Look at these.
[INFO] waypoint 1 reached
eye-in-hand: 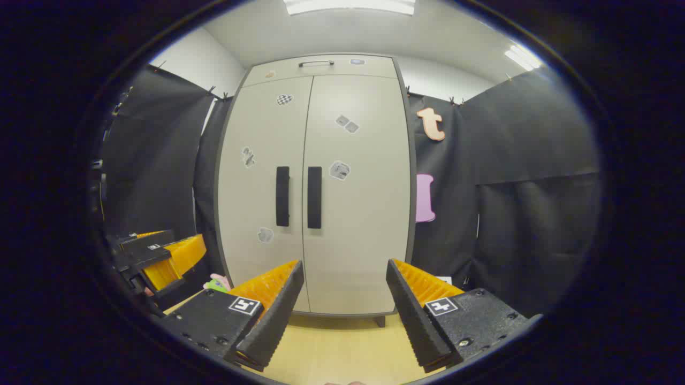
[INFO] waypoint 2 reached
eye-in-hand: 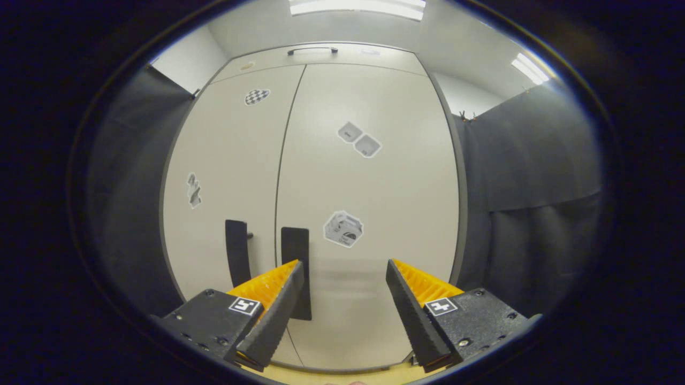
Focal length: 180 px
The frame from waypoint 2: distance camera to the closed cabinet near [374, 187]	21 centimeters
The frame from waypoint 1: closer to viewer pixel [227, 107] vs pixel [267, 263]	pixel [267, 263]
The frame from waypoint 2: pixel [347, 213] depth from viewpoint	20 centimeters
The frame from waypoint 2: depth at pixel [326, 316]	19 centimeters
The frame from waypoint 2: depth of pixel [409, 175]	21 centimeters
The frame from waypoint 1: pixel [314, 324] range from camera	46 centimeters
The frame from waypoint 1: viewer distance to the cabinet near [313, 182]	36 centimeters
